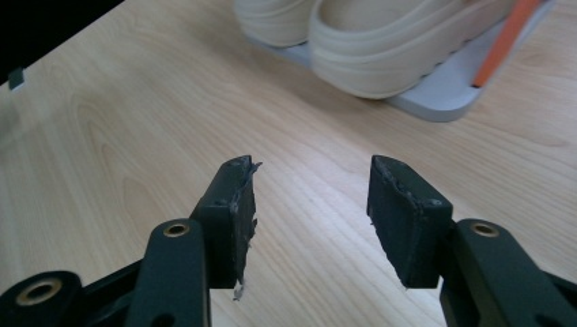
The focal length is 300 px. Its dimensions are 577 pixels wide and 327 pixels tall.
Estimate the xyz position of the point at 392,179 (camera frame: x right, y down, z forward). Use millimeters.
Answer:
(31, 4, 86)

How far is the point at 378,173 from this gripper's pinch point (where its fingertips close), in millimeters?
28

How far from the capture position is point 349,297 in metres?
0.17

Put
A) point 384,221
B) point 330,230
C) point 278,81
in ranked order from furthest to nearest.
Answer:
point 278,81 → point 330,230 → point 384,221

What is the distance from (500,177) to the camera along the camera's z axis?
177 mm

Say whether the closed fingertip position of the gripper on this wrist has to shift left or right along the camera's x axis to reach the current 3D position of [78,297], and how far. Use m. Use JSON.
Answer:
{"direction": "left", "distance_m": 0.049}

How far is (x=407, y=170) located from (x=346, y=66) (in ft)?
0.40

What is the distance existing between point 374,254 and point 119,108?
0.29 m

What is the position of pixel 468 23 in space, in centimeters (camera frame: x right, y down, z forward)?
(12.6, -9.7, 20.3)

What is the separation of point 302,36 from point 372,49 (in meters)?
0.10

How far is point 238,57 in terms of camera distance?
1.001ft

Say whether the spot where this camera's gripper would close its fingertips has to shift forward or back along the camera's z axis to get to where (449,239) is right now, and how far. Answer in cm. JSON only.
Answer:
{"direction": "back", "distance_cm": 4.0}

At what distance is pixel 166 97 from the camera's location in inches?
11.90

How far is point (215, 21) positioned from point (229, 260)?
0.35m

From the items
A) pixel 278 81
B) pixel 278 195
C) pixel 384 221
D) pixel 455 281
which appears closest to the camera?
pixel 455 281

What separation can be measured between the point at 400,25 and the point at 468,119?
8.2 cm

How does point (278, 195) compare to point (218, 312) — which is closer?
point (218, 312)

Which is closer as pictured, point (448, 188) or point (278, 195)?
point (448, 188)

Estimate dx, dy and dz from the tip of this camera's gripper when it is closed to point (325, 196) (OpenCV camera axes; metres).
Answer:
(0.017, 0.014, 0.088)

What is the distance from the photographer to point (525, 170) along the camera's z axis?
0.575ft

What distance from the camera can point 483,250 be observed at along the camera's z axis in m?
0.06

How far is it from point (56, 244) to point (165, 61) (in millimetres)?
212

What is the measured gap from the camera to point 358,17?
221 millimetres

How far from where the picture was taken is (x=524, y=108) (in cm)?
19.6

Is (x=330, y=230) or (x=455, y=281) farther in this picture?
(x=330, y=230)

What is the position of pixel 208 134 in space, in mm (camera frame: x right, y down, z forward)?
(-69, -26, 259)

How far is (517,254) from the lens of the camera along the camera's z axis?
2.41 inches
